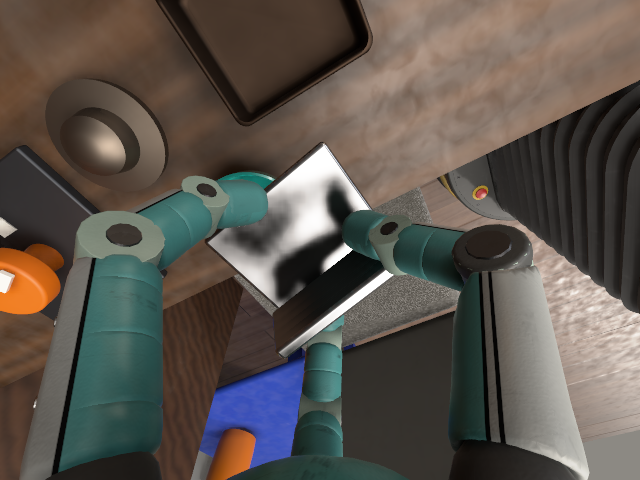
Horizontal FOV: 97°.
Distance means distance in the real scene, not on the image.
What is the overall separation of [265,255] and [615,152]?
55.5cm

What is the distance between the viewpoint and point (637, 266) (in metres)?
0.48

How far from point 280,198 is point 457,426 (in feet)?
0.34

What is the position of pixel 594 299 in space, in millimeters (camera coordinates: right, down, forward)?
(1471, 319, 1527)

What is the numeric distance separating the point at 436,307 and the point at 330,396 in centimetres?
79.1

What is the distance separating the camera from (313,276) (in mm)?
149

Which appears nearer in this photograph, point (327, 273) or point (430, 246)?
point (430, 246)

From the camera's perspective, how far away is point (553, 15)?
0.25 metres

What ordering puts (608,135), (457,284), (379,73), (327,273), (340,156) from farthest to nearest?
(608,135), (340,156), (379,73), (327,273), (457,284)

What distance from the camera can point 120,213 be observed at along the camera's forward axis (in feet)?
0.23

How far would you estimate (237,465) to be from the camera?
107.4 centimetres

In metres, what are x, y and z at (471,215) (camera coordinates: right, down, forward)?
(0.647, -0.105, 1.217)

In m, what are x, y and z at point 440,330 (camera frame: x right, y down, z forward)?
(0.331, 0.249, 0.784)

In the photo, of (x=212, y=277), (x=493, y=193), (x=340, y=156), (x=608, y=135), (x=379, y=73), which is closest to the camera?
(x=379, y=73)

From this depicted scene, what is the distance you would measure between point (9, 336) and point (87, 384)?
62.9cm

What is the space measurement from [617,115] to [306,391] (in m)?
0.59

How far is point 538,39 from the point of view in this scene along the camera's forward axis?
0.26m

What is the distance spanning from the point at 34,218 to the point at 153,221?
1.249 ft

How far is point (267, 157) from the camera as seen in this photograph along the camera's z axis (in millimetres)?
312

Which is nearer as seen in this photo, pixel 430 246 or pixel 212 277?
pixel 430 246

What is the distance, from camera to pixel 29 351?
18.78 inches

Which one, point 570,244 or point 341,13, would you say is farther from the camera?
point 570,244

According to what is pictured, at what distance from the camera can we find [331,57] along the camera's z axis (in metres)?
0.26
